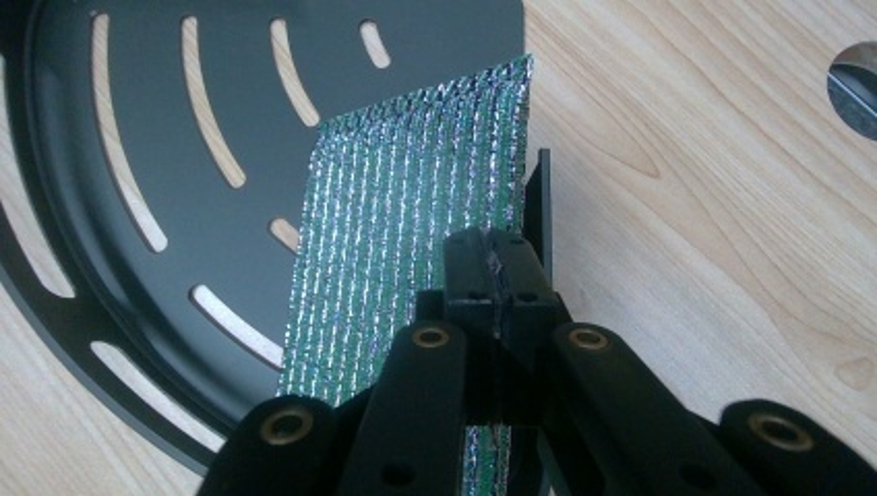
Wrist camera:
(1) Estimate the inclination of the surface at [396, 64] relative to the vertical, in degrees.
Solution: 89°
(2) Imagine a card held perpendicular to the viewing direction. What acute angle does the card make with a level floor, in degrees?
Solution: 11°
